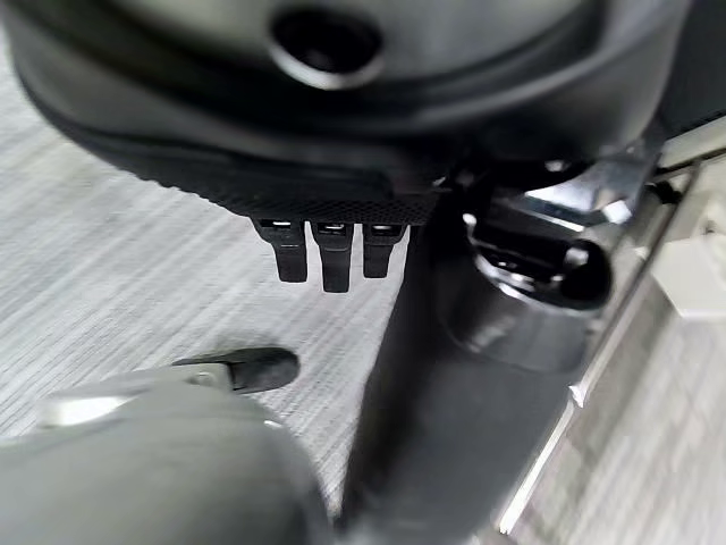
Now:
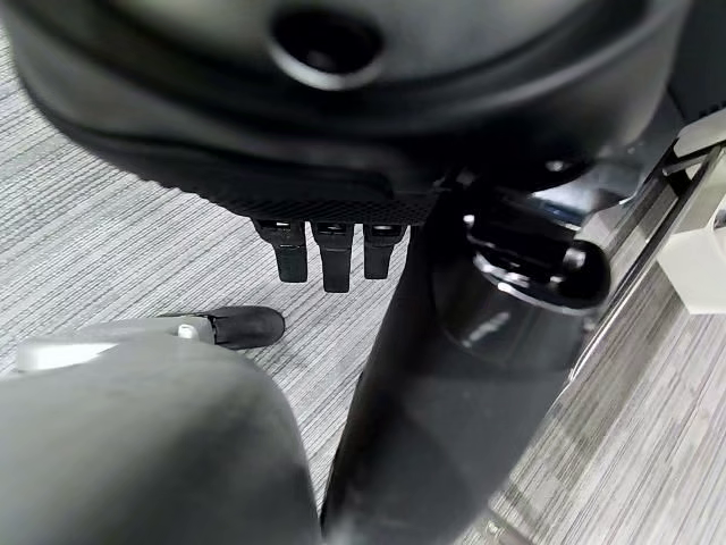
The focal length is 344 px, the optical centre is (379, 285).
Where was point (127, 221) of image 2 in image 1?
[135, 274]
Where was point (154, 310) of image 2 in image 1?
[171, 359]
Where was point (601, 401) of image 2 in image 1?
[604, 411]
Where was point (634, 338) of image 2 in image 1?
[631, 348]
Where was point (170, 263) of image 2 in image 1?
[182, 312]
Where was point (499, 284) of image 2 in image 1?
moved
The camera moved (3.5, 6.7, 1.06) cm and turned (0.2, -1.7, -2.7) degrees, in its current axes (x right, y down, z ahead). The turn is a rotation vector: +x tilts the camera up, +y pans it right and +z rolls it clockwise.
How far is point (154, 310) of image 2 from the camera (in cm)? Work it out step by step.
In image 1: (171, 359)
Lens distortion: small
Without the rotation = (171, 359) rotated by (-0.2, 1.7, 2.7) degrees = (181, 349)
Disparity in y = 349 - 310 = 39 px
Pixels from centre = 349 - 285 = 64 px
Depth = (focal length * move down - pixels from centre * move ahead) / disparity = (344 * 6.7 - 64 * 1.06) / 39 = (2304.8 - 67.84) / 39 = 2236.96 / 39 = 57.4 cm
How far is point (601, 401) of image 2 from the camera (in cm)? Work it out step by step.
In image 1: (604, 411)
Lens distortion: small
Without the rotation = (604, 411) rotated by (-0.2, 1.7, 2.7) degrees = (613, 426)
Disparity in y = 426 - 401 = 25 px
Pixels from centre = 426 - 285 = 141 px
Depth = (focal length * move down - pixels from centre * move ahead) / disparity = (344 * 6.7 - 141 * 1.06) / 25 = (2304.8 - 149.46) / 25 = 2155.34 / 25 = 86.2 cm
